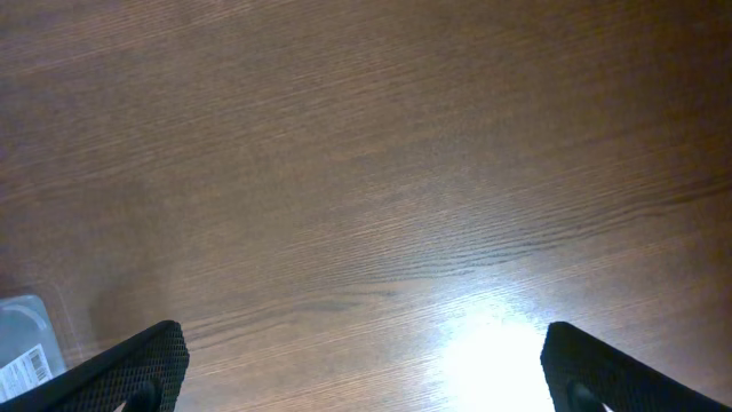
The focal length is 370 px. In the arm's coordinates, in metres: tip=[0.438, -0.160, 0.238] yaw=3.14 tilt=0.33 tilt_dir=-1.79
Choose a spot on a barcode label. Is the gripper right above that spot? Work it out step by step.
Barcode label: pixel (26, 372)
Going straight down, the gripper lands at: (344, 214)
Gap right in the picture ≈ -0.258 m
Gap up in the picture ≈ -0.122 m
Picture right, in the arm's axes = (cos(yaw), sin(yaw)) = (cos(3.14), sin(3.14)) = (-1.000, 0.002)
Picture up, in the arm's axes = (-sin(yaw), cos(yaw)) = (-0.002, -1.000)
Move = gap right × picture right + gap up × picture up = -0.258 × (-1.000, 0.002) + (-0.122) × (-0.002, -1.000) = (0.258, 0.121) m
Goal = tip + move = (0.438, -0.160) + (0.258, 0.121) = (0.696, -0.039) m
Length of the move = √(0.258² + 0.121²) = 0.285 m
Lined up (within 0.02 m)? 0.285 ≥ 0.02, so no
